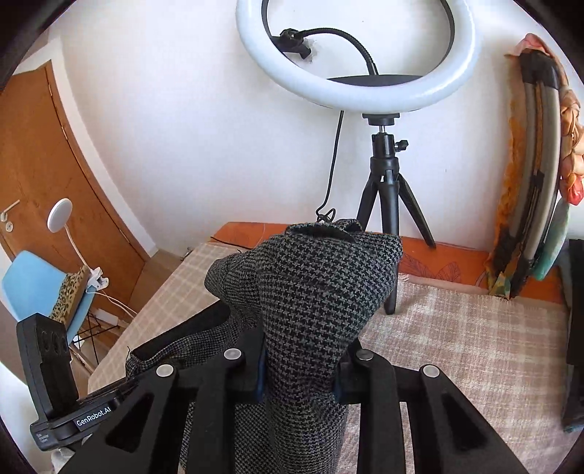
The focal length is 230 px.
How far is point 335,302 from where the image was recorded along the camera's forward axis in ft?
0.265

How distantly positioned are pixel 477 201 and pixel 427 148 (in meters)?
0.103

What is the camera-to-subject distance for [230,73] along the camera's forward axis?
0.279 meters

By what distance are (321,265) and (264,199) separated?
0.405m

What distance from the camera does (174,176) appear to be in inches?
23.96

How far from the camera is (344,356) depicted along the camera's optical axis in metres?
0.082

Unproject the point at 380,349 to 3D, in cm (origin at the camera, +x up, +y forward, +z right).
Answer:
(-10.4, 21.6, 9.2)

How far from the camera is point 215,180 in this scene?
512 millimetres

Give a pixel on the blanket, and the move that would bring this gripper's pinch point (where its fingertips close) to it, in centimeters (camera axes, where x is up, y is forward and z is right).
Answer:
[456,328], offset (-4.7, 6.5, 17.7)

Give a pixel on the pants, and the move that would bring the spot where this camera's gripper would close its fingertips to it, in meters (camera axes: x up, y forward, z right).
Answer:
[321, 287], offset (0.024, -0.047, 0.009)

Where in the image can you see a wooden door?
(39, 164)

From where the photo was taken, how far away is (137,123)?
19.85 inches

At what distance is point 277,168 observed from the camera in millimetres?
388

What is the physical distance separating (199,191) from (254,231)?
229 mm

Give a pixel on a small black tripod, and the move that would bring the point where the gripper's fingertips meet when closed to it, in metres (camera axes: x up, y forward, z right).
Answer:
(386, 175), offset (0.118, 0.087, 0.096)

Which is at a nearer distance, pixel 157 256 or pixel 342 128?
pixel 342 128

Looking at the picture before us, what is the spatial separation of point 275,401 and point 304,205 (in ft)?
1.219

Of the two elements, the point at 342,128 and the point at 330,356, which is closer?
the point at 330,356

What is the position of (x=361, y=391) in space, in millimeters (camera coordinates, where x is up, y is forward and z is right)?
(-47, 65, 23)

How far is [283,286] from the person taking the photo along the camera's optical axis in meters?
0.088

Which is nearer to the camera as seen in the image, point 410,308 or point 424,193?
point 410,308
